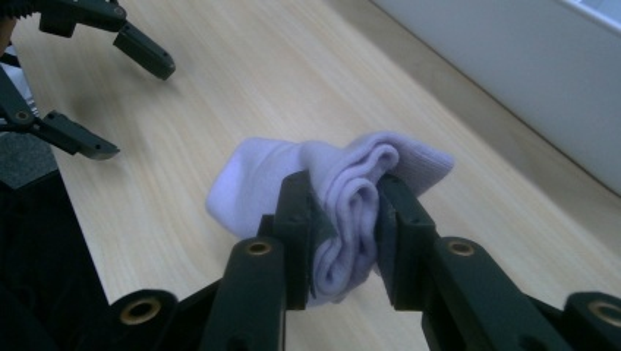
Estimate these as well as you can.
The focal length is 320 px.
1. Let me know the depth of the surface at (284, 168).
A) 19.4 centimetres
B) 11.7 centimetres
B
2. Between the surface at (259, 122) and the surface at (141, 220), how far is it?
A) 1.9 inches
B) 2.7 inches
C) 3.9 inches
C
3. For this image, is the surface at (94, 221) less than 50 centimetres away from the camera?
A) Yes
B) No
A
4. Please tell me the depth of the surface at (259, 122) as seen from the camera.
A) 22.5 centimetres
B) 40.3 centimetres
A
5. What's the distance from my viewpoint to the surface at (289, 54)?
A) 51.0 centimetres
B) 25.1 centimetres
B
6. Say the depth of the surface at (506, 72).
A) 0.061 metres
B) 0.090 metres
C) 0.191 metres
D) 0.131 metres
C
